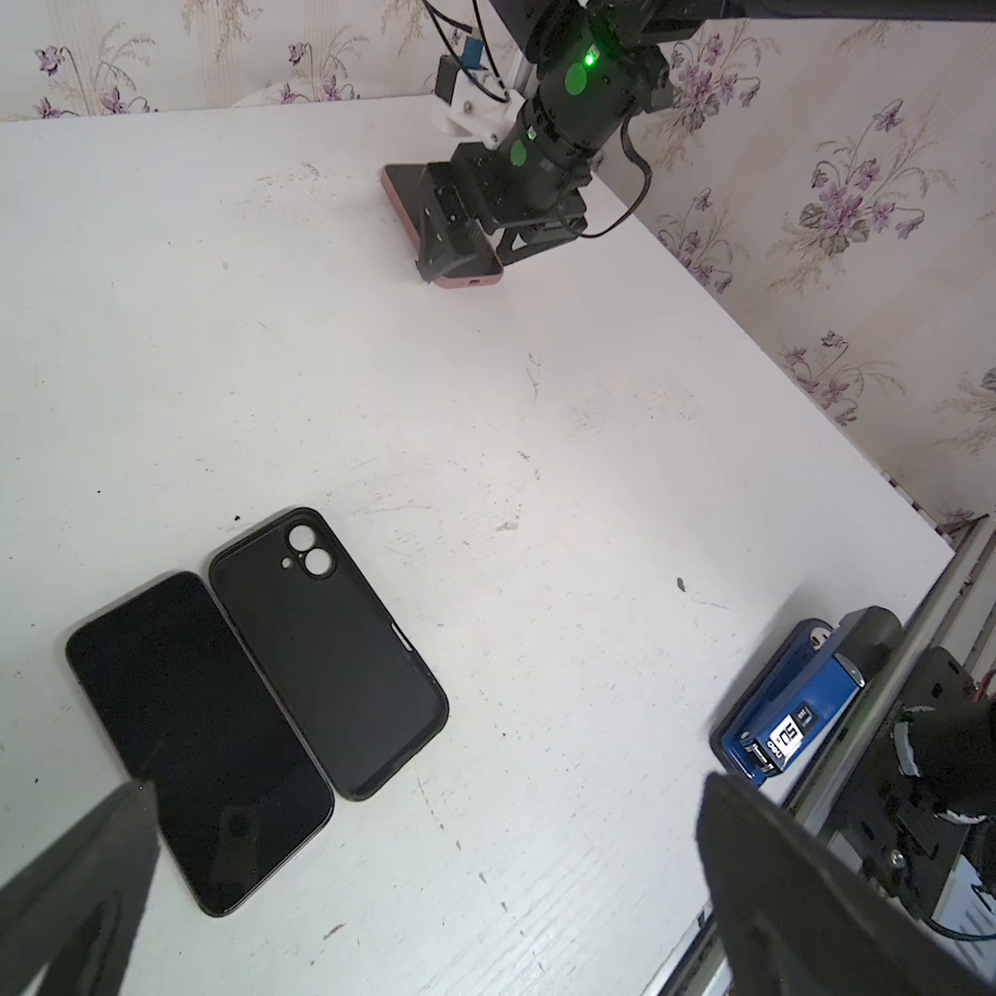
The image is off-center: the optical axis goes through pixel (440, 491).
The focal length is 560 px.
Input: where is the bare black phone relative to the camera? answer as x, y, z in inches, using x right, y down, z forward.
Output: (-4.6, 4.5, 11.1)
